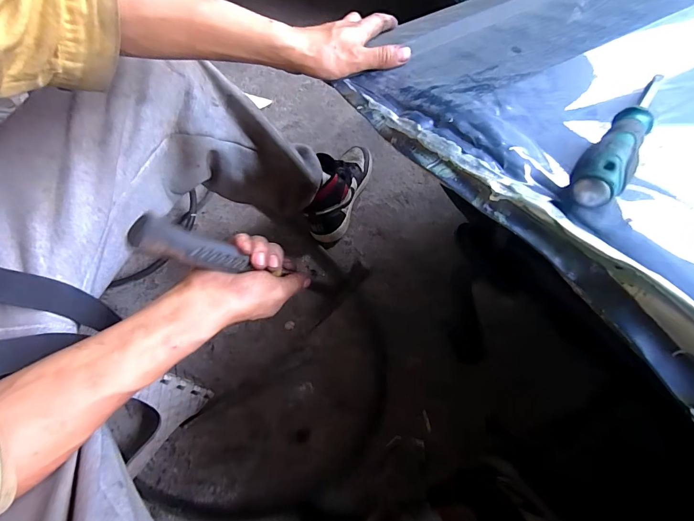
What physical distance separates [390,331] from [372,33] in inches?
18.46

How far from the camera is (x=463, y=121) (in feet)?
0.99

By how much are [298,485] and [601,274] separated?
1.706ft

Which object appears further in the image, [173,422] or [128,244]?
[173,422]

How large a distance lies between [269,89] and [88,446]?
44.98 inches

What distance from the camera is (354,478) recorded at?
538mm

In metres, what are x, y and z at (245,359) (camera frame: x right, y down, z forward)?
(-0.192, 0.188, 0.671)

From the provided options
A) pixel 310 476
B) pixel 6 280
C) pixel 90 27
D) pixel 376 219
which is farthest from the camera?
pixel 376 219

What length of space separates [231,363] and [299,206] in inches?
12.74

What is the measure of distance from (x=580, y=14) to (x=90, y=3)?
1.558 ft

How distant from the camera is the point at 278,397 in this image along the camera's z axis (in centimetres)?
62.6

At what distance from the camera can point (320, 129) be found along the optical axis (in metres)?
1.02

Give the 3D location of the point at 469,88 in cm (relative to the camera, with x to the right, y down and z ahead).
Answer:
(11.4, -16.0, 33.0)

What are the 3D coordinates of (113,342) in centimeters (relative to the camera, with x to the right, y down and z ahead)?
(-19.4, 6.9, 29.5)

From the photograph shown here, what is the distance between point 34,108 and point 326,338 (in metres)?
0.52

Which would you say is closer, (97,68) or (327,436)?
(97,68)

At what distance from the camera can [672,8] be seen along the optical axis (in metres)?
0.36

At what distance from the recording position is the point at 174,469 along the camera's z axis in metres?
0.58

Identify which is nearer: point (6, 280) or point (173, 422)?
point (6, 280)

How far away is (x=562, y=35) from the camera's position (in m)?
0.36

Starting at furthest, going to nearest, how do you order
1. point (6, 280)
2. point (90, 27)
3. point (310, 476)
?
point (310, 476)
point (6, 280)
point (90, 27)

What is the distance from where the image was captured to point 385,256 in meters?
0.77

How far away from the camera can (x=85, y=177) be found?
0.39 meters
